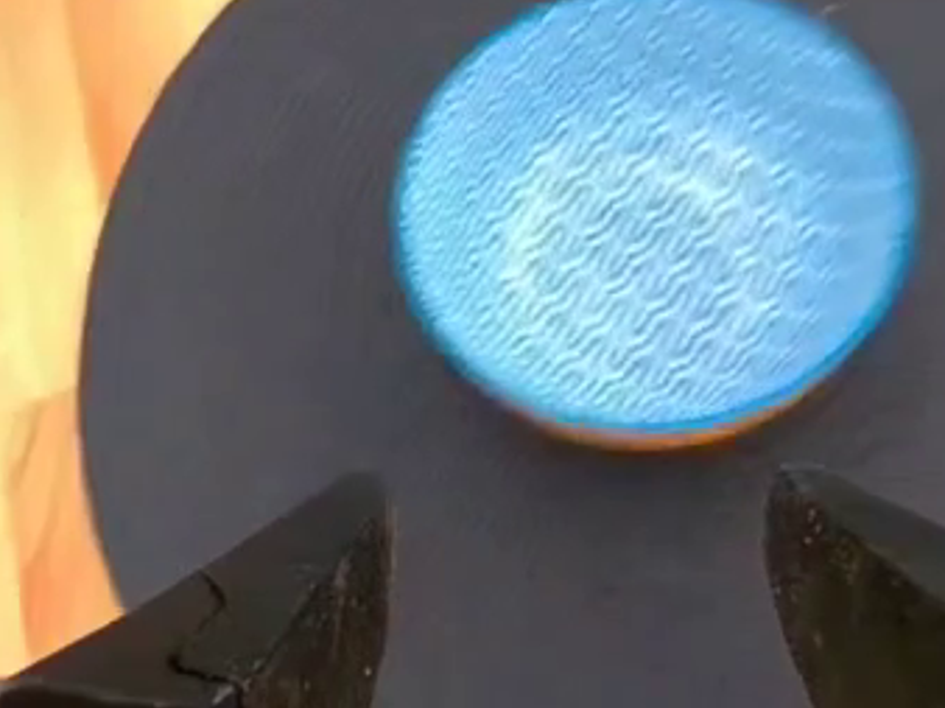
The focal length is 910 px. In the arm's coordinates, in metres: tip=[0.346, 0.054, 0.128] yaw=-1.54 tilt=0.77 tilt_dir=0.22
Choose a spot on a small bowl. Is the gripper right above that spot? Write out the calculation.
Small bowl: pixel (658, 186)
Where the gripper would land: (640, 608)
Offset right in the image ≈ 0.012 m
Offset up in the image ≈ 0.095 m
Image right, in the arm's axes = (cos(yaw), sin(yaw)) = (cos(-1.54), sin(-1.54)) = (0.031, -1.000)
Image up, in the arm's axes = (-sin(yaw), cos(yaw)) = (1.000, 0.031)
Move = offset right * image right + offset up * image up = 0.012 * (0.031, -1.000) + 0.095 * (1.000, 0.031) = (0.095, -0.009) m
New position = tip + move = (0.346, 0.054) + (0.095, -0.009) = (0.441, 0.045) m
Distance to move = sqrt(0.095^2 + (-0.009)^2) = 0.095 m
Lined up (within 0.02 m)? 0.095 >= 0.02, so no
